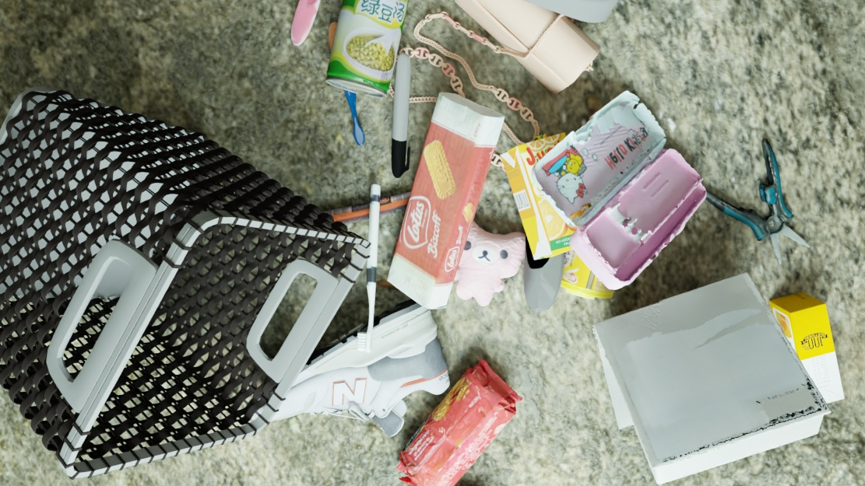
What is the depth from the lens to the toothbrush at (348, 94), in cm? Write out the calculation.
Edge pixels: (330, 23), (362, 145)
Real size across the view ≈ 13.9 cm
Size in pixels = √((362 - 330)² + (145 - 23)²) = 126 px
Focal length ≈ 710 px
Distance = focal length × real size / size in pixels = 710 × 13.9 / 126 = 78.3 cm
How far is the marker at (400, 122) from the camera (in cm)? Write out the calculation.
Edge pixels: (402, 52), (399, 177)
Real size across the view ≈ 13.6 cm
Size in pixels = √((402 - 399)² + (177 - 52)²) = 125 px
Distance = focal length × real size / size in pixels = 710 × 13.6 / 125 = 77.2 cm
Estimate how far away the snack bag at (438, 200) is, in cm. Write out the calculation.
Edge pixels: (471, 101), (410, 298)
Real size across the view ≈ 22.1 cm
Size in pixels = √((471 - 410)² + (298 - 101)²) = 206 px
Distance = focal length × real size / size in pixels = 710 × 22.1 / 206 = 76.2 cm
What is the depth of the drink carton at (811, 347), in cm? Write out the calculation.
Edge pixels: (791, 294), (844, 397)
Real size across the view ≈ 13.4 cm
Size in pixels = √((844 - 791)² + (397 - 294)²) = 116 px
Distance = focal length × real size / size in pixels = 710 × 13.4 / 116 = 82.0 cm
